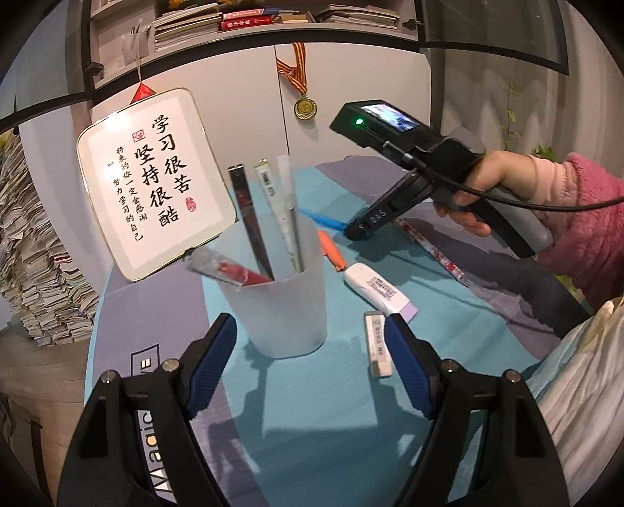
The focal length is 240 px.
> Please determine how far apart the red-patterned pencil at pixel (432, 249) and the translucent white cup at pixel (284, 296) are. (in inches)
Straight line: 8 inches.
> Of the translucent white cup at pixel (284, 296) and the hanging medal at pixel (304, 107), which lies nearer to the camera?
The translucent white cup is closer.
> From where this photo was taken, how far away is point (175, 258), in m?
Around 0.29 metres.
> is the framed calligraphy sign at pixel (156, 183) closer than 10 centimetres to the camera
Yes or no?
No.
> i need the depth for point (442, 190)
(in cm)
16 centimetres or so.
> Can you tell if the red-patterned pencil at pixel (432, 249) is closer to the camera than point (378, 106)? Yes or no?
No.
